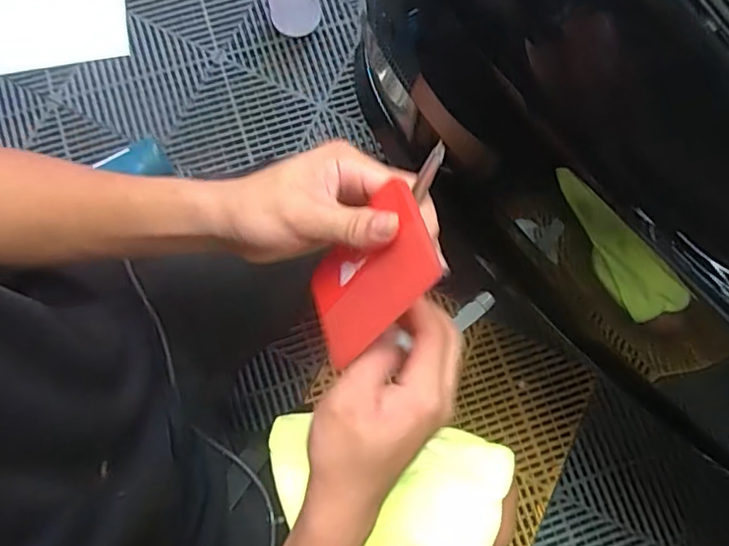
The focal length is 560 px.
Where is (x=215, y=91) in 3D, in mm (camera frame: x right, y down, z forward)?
(-250, -307, 939)

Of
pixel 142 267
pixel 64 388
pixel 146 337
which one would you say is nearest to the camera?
pixel 64 388

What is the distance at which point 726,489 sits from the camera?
80.6 centimetres

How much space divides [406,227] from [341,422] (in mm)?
117

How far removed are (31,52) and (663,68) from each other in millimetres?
1152

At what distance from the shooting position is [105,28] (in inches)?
43.78

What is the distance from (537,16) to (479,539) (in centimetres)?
60.3

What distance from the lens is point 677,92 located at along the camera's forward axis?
67.9 centimetres

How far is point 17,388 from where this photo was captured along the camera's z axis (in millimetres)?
316

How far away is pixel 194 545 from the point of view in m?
0.502

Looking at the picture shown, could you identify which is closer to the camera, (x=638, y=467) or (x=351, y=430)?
(x=351, y=430)

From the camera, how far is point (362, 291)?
0.334 meters

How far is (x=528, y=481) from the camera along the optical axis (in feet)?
2.732

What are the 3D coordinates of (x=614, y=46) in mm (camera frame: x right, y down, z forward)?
(308, -280, 675)

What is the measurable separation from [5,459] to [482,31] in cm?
66.9

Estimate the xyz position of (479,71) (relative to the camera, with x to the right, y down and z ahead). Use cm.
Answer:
(15.4, -27.0, 73.8)

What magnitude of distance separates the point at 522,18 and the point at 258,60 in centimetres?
46.5

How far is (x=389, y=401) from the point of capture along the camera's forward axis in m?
0.330

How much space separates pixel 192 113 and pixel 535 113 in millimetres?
551

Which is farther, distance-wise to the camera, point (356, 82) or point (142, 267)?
point (356, 82)

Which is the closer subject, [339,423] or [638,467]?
[339,423]

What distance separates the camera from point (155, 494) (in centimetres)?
40.8

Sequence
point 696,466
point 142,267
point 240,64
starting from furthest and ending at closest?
point 240,64 → point 696,466 → point 142,267
